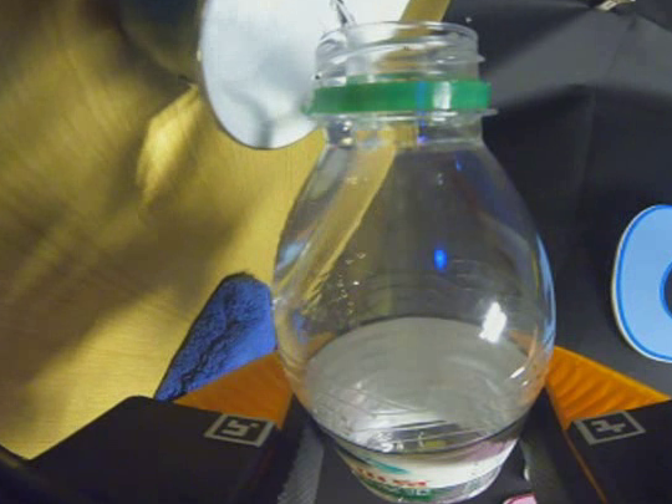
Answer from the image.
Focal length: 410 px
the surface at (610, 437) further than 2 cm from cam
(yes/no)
Yes.
